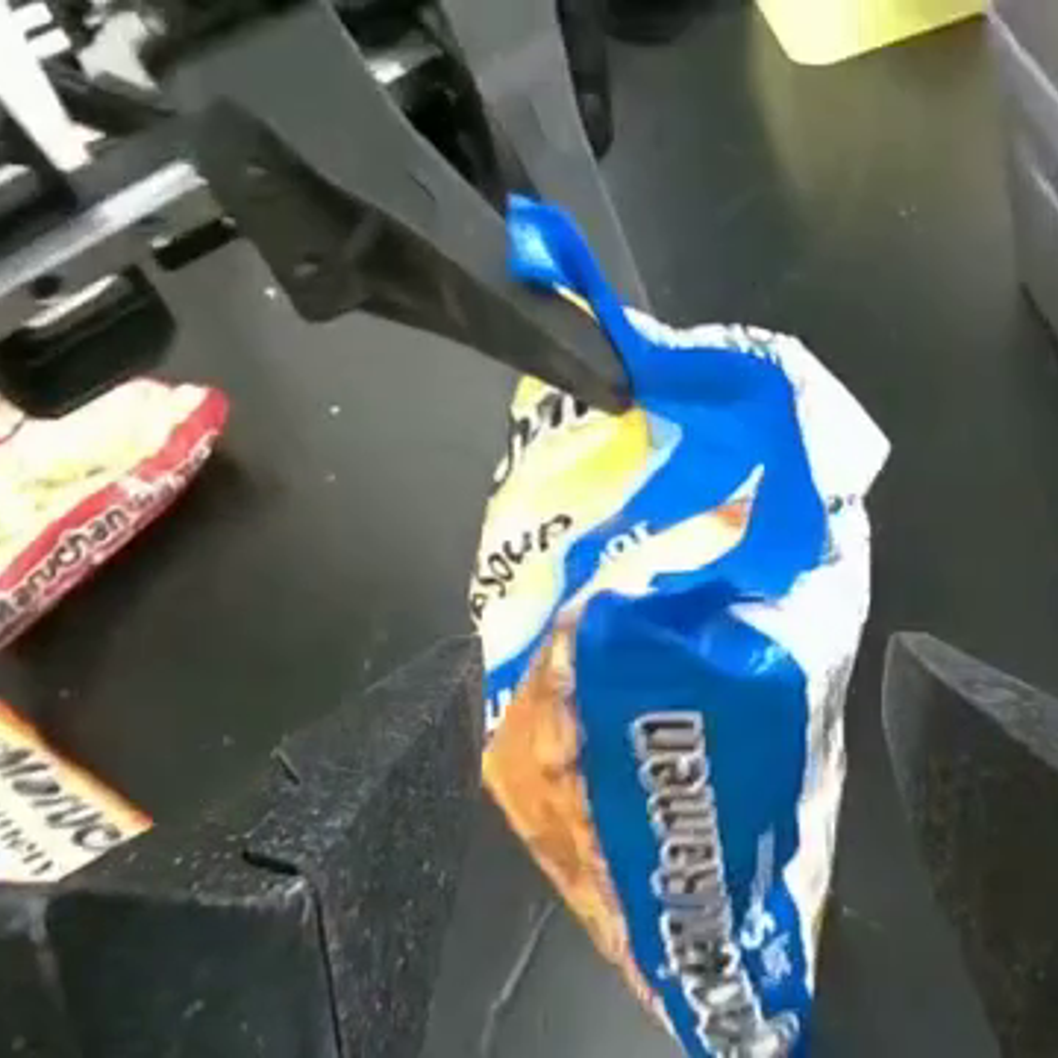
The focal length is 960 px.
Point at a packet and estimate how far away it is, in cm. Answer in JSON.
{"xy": [671, 577], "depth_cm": 12.0}
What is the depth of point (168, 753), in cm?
26.7
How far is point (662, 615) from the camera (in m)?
0.116
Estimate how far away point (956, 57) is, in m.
0.386
